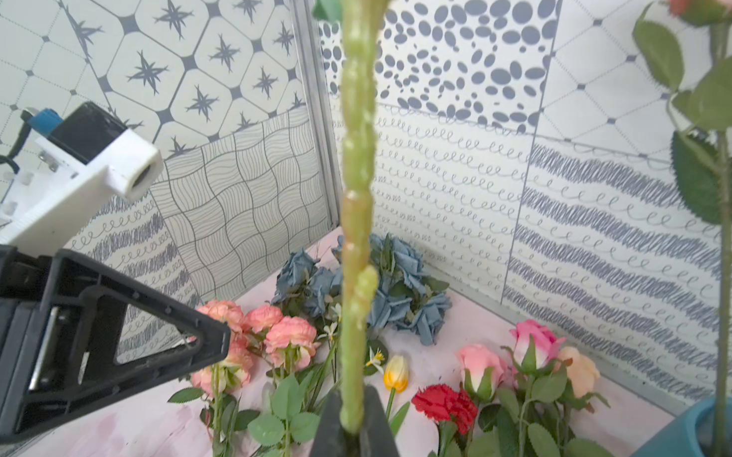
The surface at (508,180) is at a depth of 462 mm.
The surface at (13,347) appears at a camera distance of 113 mm.
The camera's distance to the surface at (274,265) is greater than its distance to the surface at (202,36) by 254 mm.
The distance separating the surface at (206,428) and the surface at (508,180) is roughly 505 mm.
